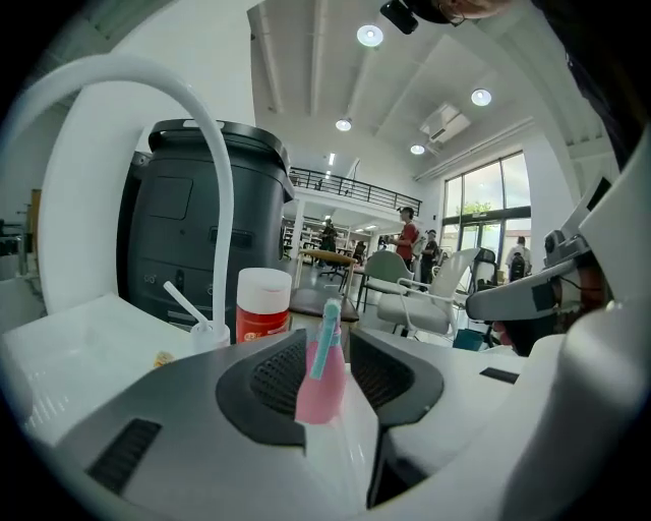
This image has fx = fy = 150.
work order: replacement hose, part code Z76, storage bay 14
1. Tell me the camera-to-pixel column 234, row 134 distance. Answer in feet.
1.0 ft.
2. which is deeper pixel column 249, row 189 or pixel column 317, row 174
Pixel column 317, row 174.
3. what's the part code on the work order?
the part code is Z76.
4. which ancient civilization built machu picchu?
machu picchu was built by the inca.
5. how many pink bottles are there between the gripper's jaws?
just one
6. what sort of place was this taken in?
a large indoor space with high ceilings
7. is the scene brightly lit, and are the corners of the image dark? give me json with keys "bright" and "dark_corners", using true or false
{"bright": true, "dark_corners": true}
